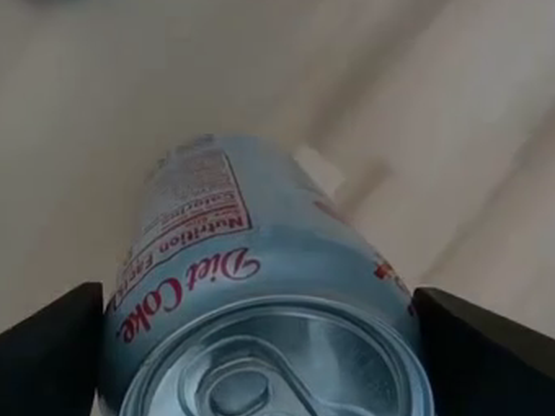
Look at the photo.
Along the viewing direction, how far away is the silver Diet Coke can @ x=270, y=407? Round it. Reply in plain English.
Relative to the camera, the silver Diet Coke can sits at a depth of 9 cm.
